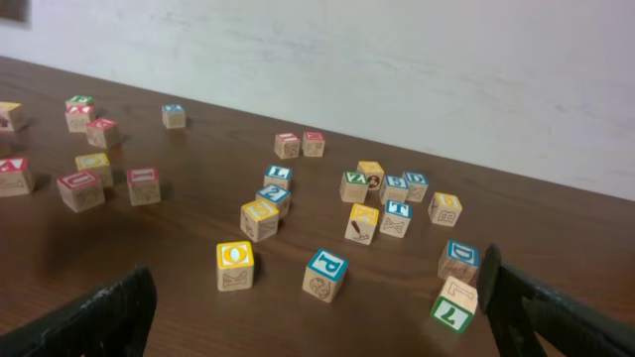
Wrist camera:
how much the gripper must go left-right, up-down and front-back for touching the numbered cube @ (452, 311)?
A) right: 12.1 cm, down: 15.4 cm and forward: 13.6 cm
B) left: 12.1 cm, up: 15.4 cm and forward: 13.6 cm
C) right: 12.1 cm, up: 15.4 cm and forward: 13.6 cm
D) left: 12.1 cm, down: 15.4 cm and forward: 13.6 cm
A
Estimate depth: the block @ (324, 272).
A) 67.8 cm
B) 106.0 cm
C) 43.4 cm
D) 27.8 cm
D
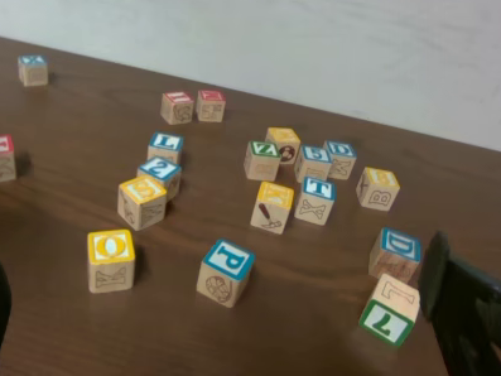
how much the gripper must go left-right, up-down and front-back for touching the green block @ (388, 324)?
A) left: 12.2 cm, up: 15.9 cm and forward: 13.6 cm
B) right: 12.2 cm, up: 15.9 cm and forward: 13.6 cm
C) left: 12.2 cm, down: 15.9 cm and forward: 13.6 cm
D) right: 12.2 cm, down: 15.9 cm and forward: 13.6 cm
D
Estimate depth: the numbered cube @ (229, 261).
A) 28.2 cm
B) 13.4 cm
A
